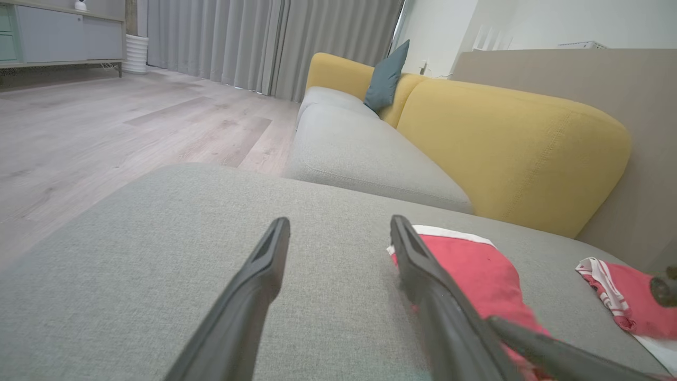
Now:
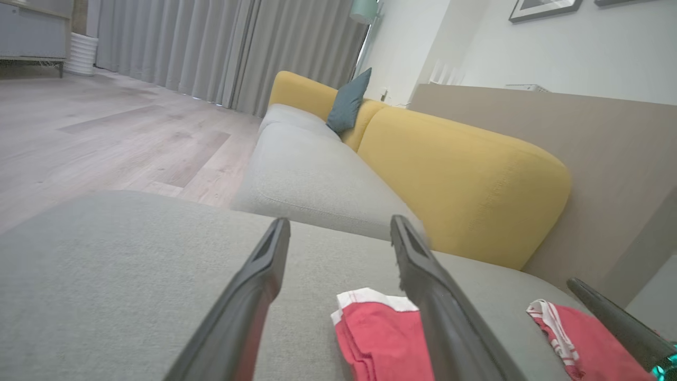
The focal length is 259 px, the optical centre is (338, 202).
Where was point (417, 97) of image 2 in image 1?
[460, 67]
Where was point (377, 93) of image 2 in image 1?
[416, 67]
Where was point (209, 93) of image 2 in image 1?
[249, 82]
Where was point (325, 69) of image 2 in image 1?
[361, 47]
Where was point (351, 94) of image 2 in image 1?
[389, 69]
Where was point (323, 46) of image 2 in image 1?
[357, 23]
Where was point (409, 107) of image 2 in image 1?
[451, 77]
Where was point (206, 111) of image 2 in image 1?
[248, 99]
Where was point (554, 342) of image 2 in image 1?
[603, 295]
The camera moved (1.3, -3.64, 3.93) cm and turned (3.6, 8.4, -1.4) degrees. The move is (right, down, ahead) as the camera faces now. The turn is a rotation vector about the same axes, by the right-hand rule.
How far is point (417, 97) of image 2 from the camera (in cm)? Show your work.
Match in image 1: (460, 67)
Lens distortion: small
With the camera's turn undone = (460, 67) rotated by (-3.6, -8.4, 1.4) degrees = (416, 96)
Shift in x = 416 − 417 = -1 px, too small to triangulate
Depth ≈ 181.7 cm
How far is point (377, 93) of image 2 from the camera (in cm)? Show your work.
Match in image 1: (416, 67)
Lens distortion: small
With the camera's turn undone = (416, 67) rotated by (-3.6, -8.4, 1.4) degrees = (377, 92)
Shift in y = 92 − 93 = -1 px, too small to triangulate
Depth ≈ 253.6 cm
